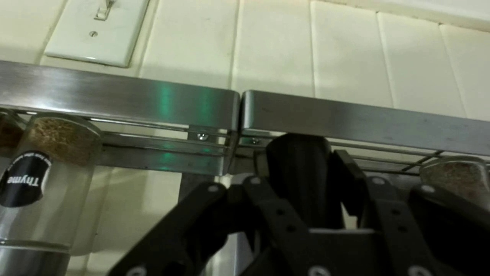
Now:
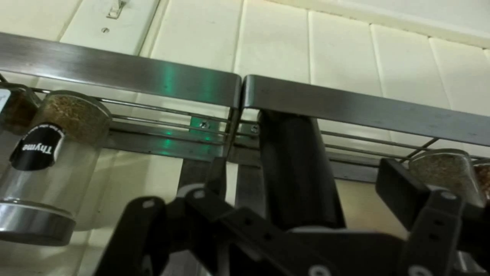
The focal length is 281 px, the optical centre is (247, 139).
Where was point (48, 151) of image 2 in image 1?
[35, 184]
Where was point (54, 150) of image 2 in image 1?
[41, 182]
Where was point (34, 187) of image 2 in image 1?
[22, 225]
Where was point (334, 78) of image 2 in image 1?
[338, 76]
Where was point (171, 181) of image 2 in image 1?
[170, 197]
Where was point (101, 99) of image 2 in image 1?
[90, 119]
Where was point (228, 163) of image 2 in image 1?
[230, 176]
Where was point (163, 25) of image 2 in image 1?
[155, 24]
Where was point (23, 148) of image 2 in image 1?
[8, 181]
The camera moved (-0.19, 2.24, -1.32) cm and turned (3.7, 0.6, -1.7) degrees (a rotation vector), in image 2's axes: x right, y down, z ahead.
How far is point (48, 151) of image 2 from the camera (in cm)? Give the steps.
Same point in image 1: (35, 184)
Lens distortion: small
With the camera's turn undone = (35, 184) rotated by (-3.7, -0.6, 1.7) degrees = (26, 197)
Parallax in y = 197 - 151 = 46 px
Pixels from centre = 197 - 139 = 58 px
Depth = (focal length * move down - pixels from centre * move ahead) / parallax = (281 * 2.24 - 58 * (-1.32)) / 46 = (629.44 - (-76.56)) / 46 = 706 / 46 = 15.3 cm
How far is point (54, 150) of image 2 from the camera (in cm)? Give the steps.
Same point in image 1: (41, 182)
Lens distortion: small
With the camera's turn undone = (41, 182) rotated by (-3.7, -0.6, 1.7) degrees = (33, 195)
Parallax in y = 195 - 150 = 45 px
Pixels from centre = 195 - 139 = 56 px
Depth = (focal length * move down - pixels from centre * move ahead) / parallax = (281 * 2.24 - 56 * (-1.32)) / 45 = (629.44 - (-73.92)) / 45 = 703.36 / 45 = 15.6 cm
